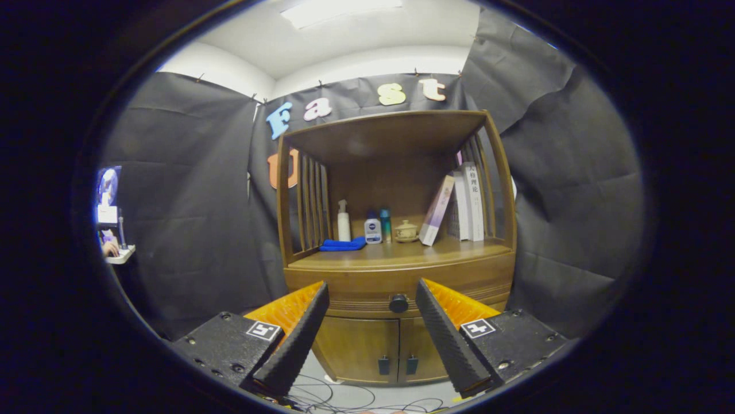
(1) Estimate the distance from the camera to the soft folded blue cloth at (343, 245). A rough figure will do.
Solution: 58 cm.
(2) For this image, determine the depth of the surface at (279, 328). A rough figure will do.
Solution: 6 cm.
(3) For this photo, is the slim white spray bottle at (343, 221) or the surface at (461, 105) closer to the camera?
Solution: The slim white spray bottle at (343, 221).
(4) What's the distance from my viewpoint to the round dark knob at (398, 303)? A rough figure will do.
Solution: 31 cm.
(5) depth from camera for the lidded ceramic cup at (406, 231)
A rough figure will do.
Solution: 63 cm.
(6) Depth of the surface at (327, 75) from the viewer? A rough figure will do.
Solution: 141 cm.
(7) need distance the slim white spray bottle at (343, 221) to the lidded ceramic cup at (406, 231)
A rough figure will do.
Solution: 24 cm.
